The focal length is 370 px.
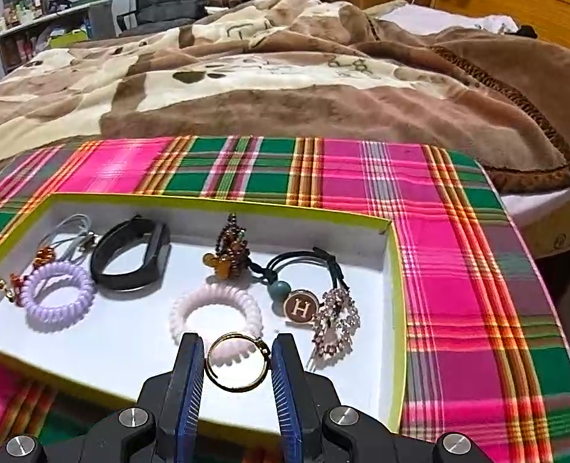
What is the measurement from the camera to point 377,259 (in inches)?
10.03

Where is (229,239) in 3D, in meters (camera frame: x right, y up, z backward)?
(-0.036, -0.005, -0.239)

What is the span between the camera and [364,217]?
24.8 centimetres

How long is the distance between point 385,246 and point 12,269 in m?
0.28

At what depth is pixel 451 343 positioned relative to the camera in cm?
20.6

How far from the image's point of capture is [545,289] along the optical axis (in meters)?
0.24

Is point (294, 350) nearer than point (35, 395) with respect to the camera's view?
Yes

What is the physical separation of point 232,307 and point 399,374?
0.363 ft

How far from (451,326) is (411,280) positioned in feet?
0.15

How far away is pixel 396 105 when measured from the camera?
666 mm

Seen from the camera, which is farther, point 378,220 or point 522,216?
point 522,216

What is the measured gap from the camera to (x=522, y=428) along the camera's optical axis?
0.16 m

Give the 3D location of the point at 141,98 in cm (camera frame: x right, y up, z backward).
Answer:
(-29.7, 28.8, -71.9)

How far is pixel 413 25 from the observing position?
127.2cm

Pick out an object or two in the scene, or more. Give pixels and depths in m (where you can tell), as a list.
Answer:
- black band (131, 255)
- gold ring (237, 364)
- yellow-rimmed white tray (398, 331): 0.184 m
- purple coil tie (58, 297)
- pink coil tie (216, 309)
- brooch (334, 321): 0.212 m

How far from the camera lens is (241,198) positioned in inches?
12.69

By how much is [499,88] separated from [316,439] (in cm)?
86.0

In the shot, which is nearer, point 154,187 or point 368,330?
point 368,330
